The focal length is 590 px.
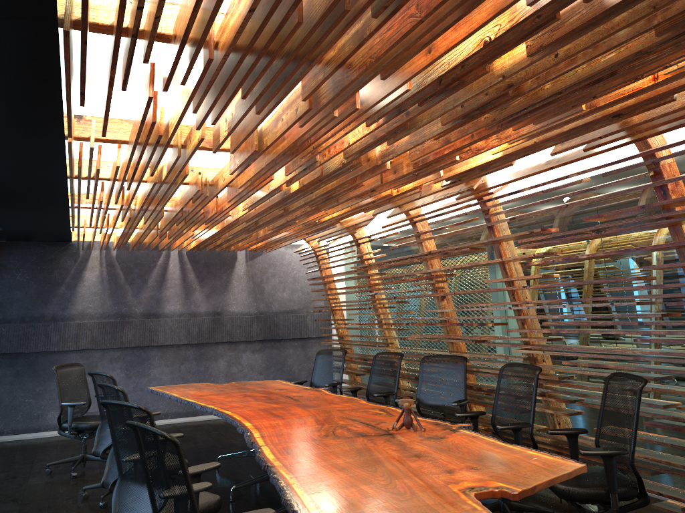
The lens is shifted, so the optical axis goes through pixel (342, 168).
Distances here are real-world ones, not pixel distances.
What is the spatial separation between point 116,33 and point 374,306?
666 centimetres

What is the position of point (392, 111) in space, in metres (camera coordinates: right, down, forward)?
(0.31, -0.36, 3.71)

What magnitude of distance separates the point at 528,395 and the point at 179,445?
332cm

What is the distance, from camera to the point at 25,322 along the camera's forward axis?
31.1ft

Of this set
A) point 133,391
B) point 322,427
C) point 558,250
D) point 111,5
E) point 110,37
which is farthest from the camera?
point 133,391

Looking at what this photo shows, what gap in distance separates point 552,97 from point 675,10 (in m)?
0.99

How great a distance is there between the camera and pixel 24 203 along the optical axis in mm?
6526

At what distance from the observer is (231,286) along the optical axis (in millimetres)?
10926

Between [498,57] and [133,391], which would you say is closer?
[498,57]

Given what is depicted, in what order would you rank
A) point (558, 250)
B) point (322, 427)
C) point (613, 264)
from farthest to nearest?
point (558, 250) → point (613, 264) → point (322, 427)

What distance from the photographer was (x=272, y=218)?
7.32 metres

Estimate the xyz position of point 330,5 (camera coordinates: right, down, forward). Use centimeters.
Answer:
(-5, -65, 234)

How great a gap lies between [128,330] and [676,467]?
27.6ft

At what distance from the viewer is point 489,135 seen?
166 inches

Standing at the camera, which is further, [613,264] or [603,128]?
[613,264]

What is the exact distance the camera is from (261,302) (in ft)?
36.4

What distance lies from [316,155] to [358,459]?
2134 millimetres

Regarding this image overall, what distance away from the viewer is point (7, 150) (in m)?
4.54

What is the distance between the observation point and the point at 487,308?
232 inches

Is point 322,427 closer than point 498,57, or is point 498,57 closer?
point 498,57

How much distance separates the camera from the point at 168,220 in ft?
24.2

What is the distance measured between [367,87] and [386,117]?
292mm

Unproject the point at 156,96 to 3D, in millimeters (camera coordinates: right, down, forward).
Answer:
(-1161, -450, 3657)
